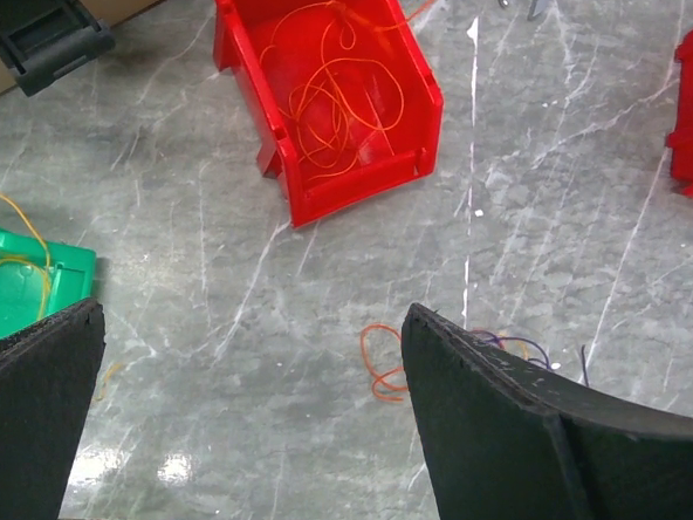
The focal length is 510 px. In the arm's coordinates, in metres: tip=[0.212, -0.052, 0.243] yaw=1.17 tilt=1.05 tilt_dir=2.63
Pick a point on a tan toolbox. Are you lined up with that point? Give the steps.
Tan toolbox: at (25, 41)
Spot straight below the gripper: (206, 318)
Offset right in the image ≈ -0.103 m
Offset up in the image ≈ 0.135 m
Image right, in the arm's axes = (cos(yaw), sin(yaw)) = (cos(1.17), sin(1.17)) = (0.390, 0.921)
Image up, in the arm's axes = (-sin(yaw), cos(yaw)) = (-0.921, 0.390)
Move = offset right · image right + offset up · image up = -0.103 · (0.390, 0.921) + 0.135 · (-0.921, 0.390) = (-0.165, -0.042) m
Goal = tip + move = (0.212, -0.052) + (-0.165, -0.042) = (0.047, -0.094) m
Length of the move = √((-0.165)² + (-0.042)²) = 0.170 m
Lined up (within 0.02 m)? 0.170 ≥ 0.02, so no
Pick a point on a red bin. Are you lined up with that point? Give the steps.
Red bin: at (317, 48)
Spot straight below the gripper: (206, 318)
Offset right in the image ≈ 0.083 m
Offset up in the image ≈ 0.219 m
Image right, in the arm's axes = (cos(yaw), sin(yaw)) = (cos(1.17), sin(1.17)) = (0.390, 0.921)
Image up, in the arm's axes = (-sin(yaw), cos(yaw)) = (-0.921, 0.390)
Move = offset right · image right + offset up · image up = 0.083 · (0.390, 0.921) + 0.219 · (-0.921, 0.390) = (-0.169, 0.162) m
Goal = tip + move = (0.212, -0.052) + (-0.169, 0.162) = (0.043, 0.110) m
Length of the move = √((-0.169)² + 0.162²) = 0.234 m
Lined up (within 0.02 m)? 0.234 ≥ 0.02, so no
